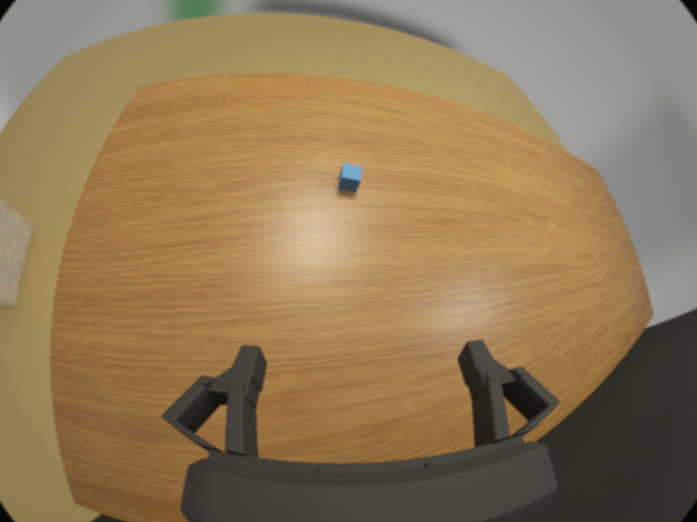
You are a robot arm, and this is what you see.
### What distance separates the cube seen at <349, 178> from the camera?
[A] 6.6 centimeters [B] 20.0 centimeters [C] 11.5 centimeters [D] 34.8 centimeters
D

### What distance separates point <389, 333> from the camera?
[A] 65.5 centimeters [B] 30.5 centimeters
B

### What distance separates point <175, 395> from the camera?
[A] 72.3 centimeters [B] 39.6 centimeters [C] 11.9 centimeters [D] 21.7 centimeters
D

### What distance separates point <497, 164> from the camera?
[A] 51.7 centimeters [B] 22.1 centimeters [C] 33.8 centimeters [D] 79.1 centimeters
A

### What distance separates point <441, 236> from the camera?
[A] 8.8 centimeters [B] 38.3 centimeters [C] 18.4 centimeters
B

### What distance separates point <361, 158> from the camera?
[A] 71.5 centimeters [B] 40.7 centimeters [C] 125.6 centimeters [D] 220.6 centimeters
B

